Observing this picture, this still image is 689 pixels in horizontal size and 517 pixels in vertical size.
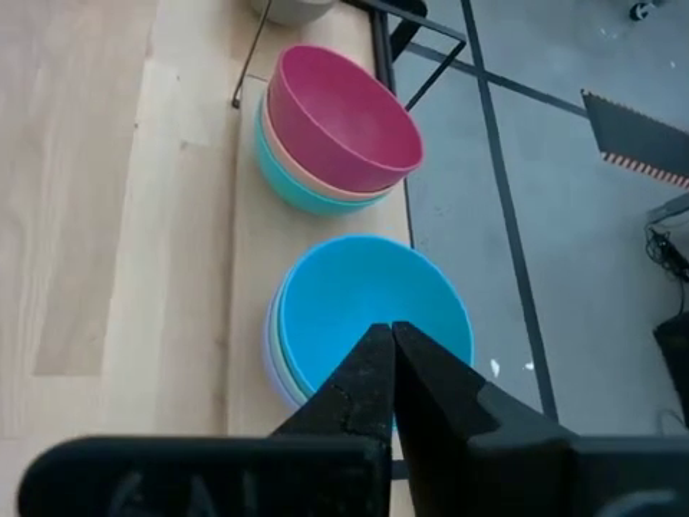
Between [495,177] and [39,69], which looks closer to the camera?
[39,69]

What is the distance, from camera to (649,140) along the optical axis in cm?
272.8

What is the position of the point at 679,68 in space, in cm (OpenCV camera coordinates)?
(239.4, -135.8, 331.3)

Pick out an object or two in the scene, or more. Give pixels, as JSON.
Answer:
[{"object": "cyan bowl", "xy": [371, 319]}]

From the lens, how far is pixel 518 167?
6.905 ft

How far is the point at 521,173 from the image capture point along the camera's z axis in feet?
6.863

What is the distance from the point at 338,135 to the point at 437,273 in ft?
0.591

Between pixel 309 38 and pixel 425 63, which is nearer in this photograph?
pixel 309 38

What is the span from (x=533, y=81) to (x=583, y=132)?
0.381 meters

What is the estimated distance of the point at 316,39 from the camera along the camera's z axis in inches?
25.14

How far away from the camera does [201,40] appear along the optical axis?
1.824ft

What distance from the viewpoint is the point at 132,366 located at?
1.295 feet

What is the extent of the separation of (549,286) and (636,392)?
56.3 centimetres

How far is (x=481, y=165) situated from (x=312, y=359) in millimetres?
1790

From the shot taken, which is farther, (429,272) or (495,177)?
(495,177)

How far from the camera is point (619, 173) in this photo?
2.449m

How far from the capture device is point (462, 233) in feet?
5.897

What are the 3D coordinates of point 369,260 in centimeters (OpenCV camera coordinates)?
(2.0, 0.2, 38.0)
